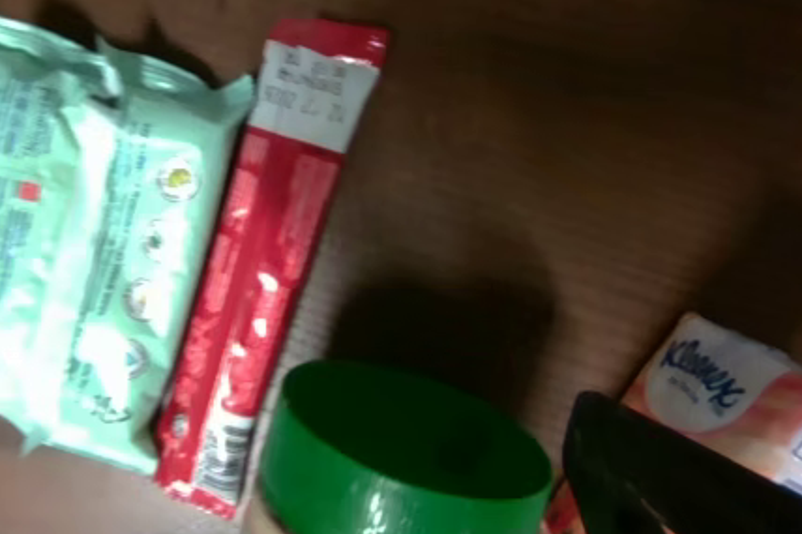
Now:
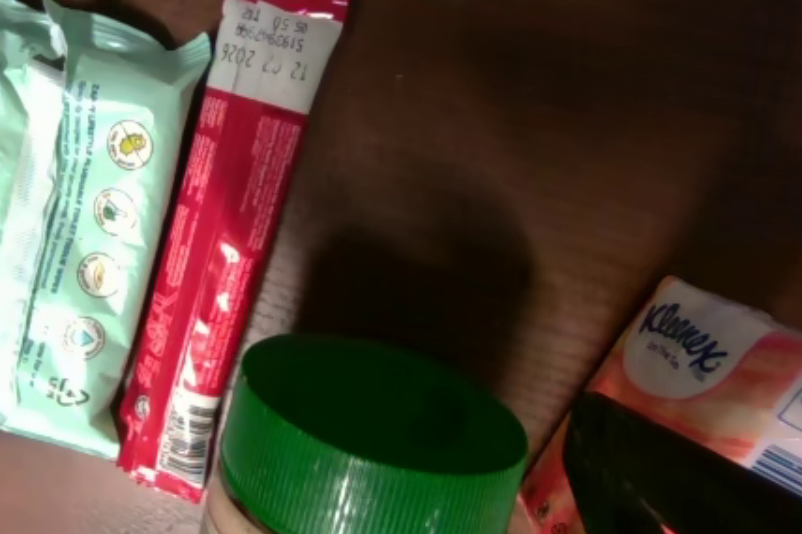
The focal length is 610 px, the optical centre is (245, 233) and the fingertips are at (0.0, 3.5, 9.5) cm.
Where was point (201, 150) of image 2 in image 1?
[242, 185]
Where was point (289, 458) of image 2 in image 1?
[327, 477]
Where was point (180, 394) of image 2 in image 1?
[217, 414]
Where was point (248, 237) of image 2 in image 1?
[285, 267]
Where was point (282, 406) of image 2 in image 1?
[321, 429]
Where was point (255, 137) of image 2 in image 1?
[294, 174]
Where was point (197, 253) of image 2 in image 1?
[237, 281]
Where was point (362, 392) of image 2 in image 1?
[394, 417]
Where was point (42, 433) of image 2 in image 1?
[82, 448]
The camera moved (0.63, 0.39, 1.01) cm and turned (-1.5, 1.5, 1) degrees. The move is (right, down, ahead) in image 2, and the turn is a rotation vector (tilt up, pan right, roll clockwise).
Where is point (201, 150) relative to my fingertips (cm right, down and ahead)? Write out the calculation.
Match in image 1: (242, 185)
Lens distortion: small
Corrected for the turn = (242, 185) rotated by (1.5, -1.5, -1) degrees = (225, 169)
Shift in x = 225 - 201 = 24 px
Pixels from centre = 225 - 245 = -20 px
Depth = (focal length · move right - pixels from centre · move ahead) / shift = (610 · 0.63 - (-20) · 1.01) / 24 = (384.3 - (-20.2)) / 24 = 404.5 / 24 = 16.9 cm
Right of the camera = (x - centre x) · depth / focal length = (201 - 245) · 16.9 / 610 = -1.2 cm
Down from the camera = (y - centre y) · depth / focal length = (150 - 233) · 16.9 / 610 = -2.3 cm
From the fingertips = (right, down, depth) - fingertips = (-1.2, -2.3, 16.9) - (0.0, 3.5, 9.5) = (-1.2, -5.8, 7.4) cm
Between the fingers? no
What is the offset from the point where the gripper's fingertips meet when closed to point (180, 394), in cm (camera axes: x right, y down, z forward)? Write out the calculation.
Match in image 1: (217, 414)
Lens distortion: small
Corrected for the turn = (217, 414) rotated by (1.5, -1.5, -1) degrees = (204, 398)
Shift in x = 204 - 180 = 24 px
Pixels from centre = 204 - 245 = -41 px
Depth = (focal length · move right - pixels from centre · move ahead) / shift = (610 · 0.63 - (-41) · 1.01) / 24 = (384.3 - (-41.41)) / 24 = 425.71 / 24 = 17.7 cm
Right of the camera = (x - centre x) · depth / focal length = (180 - 245) · 17.7 / 610 = -1.9 cm
Down from the camera = (y - centre y) · depth / focal length = (394 - 233) · 17.7 / 610 = 4.7 cm
From the fingertips = (right, down, depth) - fingertips = (-1.9, 4.7, 17.7) - (0.0, 3.5, 9.5) = (-1.9, 1.2, 8.2) cm
Between the fingers? no
